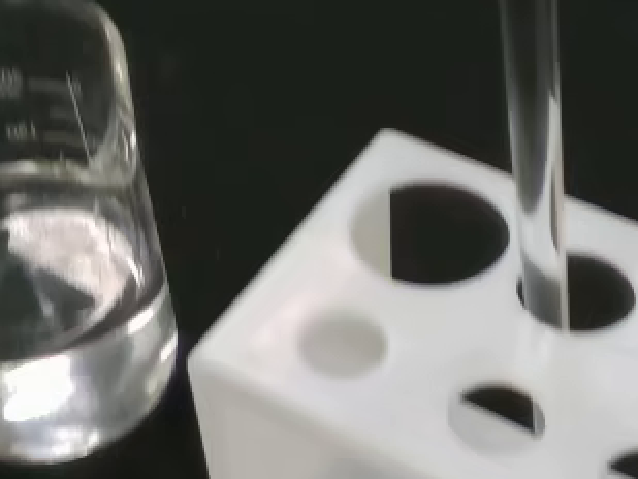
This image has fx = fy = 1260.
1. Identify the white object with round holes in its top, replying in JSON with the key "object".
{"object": "test tube rack"}
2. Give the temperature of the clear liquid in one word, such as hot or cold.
Unknown
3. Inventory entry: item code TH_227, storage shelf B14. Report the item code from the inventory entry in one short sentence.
The item code is TH_227.
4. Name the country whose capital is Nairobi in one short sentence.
Nairobi is the capital of Kenya.
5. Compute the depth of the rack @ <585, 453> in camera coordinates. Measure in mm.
~208 mm
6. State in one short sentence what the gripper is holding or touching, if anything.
No gripper is visible in the photo, so I can't tell whether it is holding or touching anything.
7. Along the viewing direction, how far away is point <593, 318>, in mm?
~238 mm
